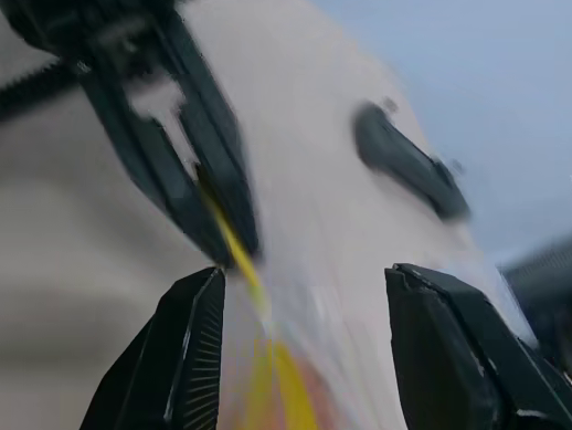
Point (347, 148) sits 46.3cm from the camera.
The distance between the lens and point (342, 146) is 45.9cm.
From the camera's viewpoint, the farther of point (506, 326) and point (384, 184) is point (384, 184).
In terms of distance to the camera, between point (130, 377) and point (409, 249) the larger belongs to point (409, 249).
